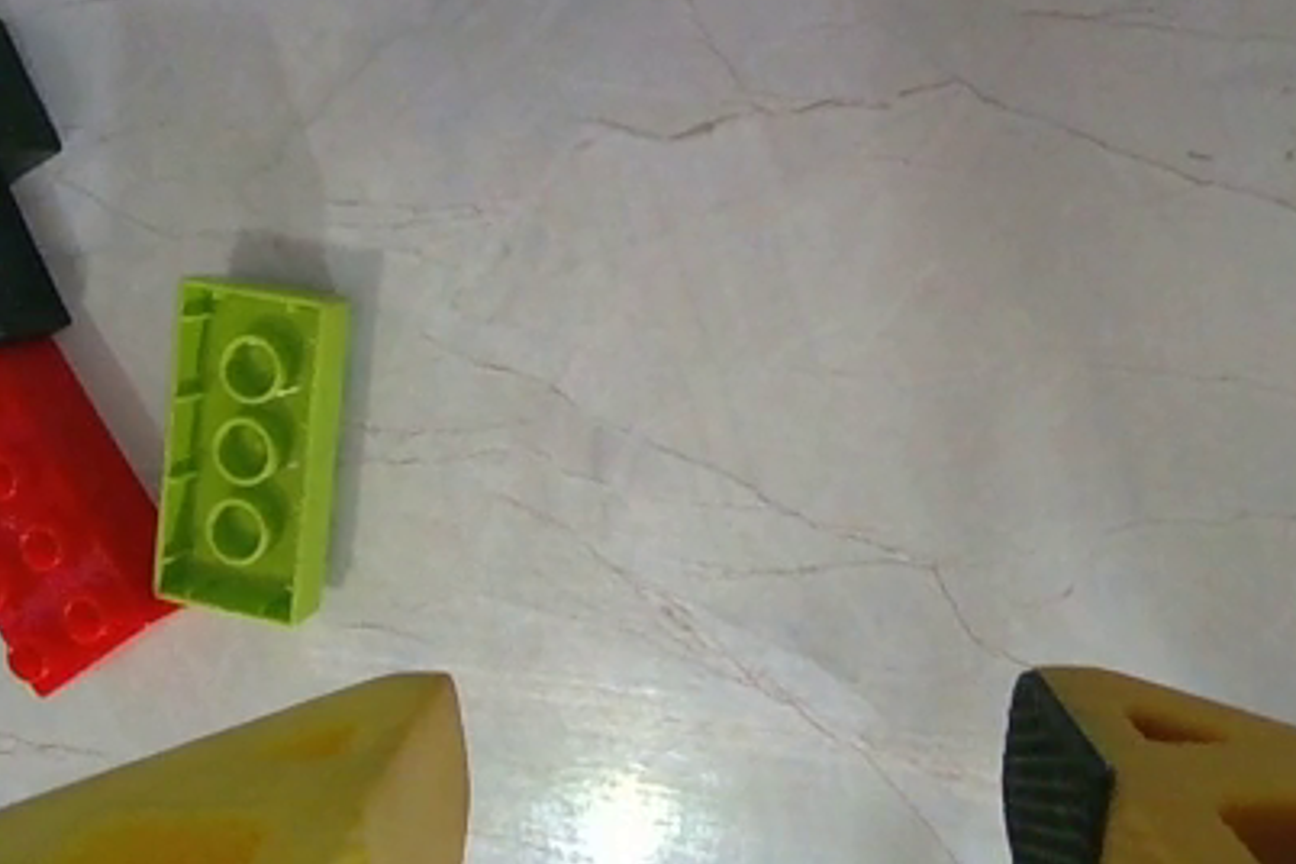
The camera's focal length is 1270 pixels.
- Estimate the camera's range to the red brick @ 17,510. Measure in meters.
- 0.246 m
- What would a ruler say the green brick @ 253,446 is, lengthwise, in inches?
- 2.5 in
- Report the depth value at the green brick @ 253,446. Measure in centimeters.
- 24.8 cm
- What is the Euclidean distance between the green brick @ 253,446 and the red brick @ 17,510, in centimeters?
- 4.7 cm
